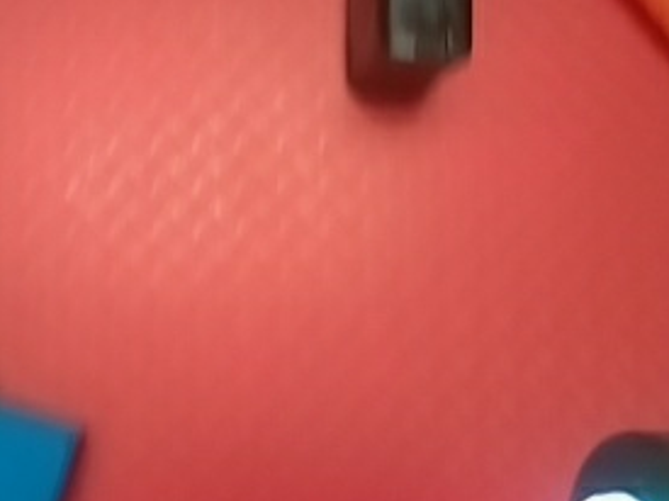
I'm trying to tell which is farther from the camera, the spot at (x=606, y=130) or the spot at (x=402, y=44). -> spot at (x=606, y=130)
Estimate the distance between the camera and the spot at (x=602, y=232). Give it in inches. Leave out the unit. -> 9.5
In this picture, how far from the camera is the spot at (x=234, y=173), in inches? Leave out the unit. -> 9.0
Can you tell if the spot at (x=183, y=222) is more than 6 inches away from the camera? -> Yes.
